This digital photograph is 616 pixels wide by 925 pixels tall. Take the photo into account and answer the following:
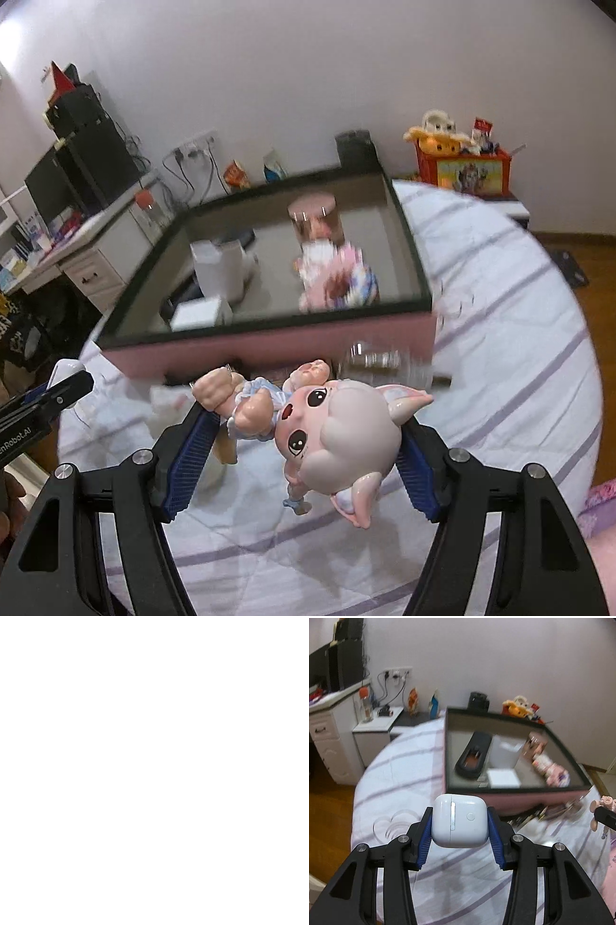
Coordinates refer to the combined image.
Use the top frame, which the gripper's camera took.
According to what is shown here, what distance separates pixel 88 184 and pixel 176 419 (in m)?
1.184

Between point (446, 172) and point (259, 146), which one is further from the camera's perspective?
point (259, 146)

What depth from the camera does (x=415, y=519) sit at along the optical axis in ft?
0.380

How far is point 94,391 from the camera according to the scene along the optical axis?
9.68 inches

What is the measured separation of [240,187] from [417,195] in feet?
3.073

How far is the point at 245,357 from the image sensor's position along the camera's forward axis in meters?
0.196

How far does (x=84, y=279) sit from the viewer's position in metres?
0.940

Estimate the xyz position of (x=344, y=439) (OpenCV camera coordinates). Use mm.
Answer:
(10, 36, 74)

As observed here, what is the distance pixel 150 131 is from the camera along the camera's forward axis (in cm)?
100.2

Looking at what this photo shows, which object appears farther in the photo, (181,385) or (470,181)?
(470,181)

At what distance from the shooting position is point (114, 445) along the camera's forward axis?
194 mm

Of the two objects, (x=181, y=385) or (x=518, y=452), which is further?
(x=181, y=385)

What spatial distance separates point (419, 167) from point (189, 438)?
1147mm

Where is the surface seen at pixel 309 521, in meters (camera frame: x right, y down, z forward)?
(0.002, 0.117, 0.130)

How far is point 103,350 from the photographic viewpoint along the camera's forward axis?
0.719 ft

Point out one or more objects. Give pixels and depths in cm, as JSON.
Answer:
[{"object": "pig doll", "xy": [332, 436], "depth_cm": 7.4}, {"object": "box", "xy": [285, 353], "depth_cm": 18.9}, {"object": "pink block model", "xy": [342, 280], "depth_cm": 21.0}, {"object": "white holder", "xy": [219, 272], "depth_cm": 24.8}, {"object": "copper cup", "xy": [314, 213], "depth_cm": 24.9}]

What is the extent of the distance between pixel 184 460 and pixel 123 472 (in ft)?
0.060

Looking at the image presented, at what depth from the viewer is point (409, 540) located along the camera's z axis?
0.355ft
